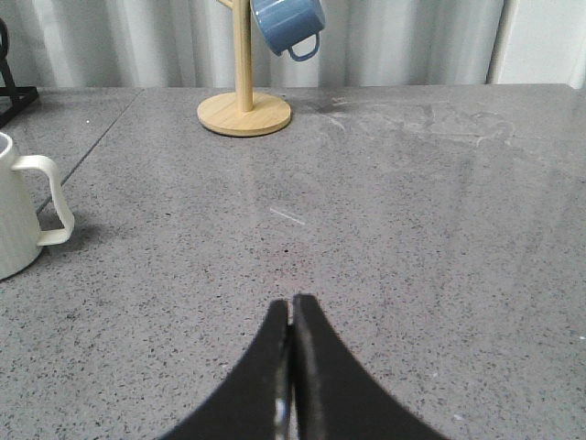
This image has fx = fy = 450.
Figure out whether the wooden mug tree at pixel [244, 102] or pixel [169, 20] is nearer the camera.
Answer:
the wooden mug tree at pixel [244, 102]
How far off is the blue mug at pixel [287, 26] from the wooden mug tree at pixel [244, 102]?
Answer:
0.116 metres
For the log: distance between pixel [363, 419] and pixel [459, 40]?
Answer:
0.767 metres
Find the distance between the blue mug at pixel [287, 26] and the camera.
Answer:
0.520 metres
Is pixel [388, 240] less than 0.9 metres away from where the picture was taken?
Answer:
yes
From this vantage point, how far off is pixel [13, 380]?
Answer:
0.276 metres
Quick one: depth of pixel [239, 144]?
Answer:
0.552 metres
Of pixel [459, 40] and pixel [363, 419], which sits deeper in the scene?
Answer:
pixel [459, 40]
